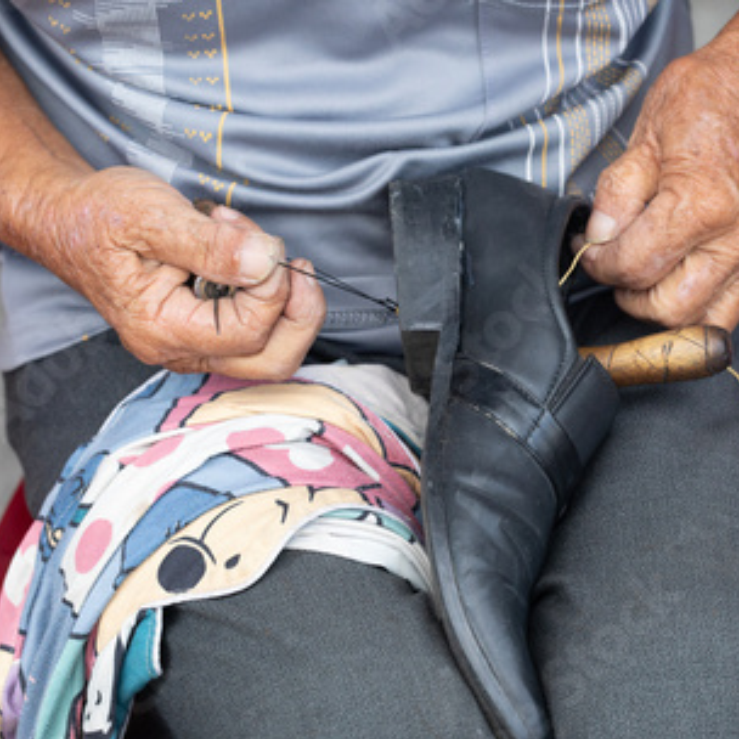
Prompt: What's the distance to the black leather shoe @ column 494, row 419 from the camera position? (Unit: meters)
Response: Somewhere near 0.715 m.

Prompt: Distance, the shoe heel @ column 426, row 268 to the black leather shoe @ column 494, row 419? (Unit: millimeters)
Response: The distance is about 73 mm.

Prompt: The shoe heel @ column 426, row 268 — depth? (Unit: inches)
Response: About 28.8 in.

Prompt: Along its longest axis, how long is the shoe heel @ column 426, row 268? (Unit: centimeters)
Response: Somewhere around 9.3 cm.

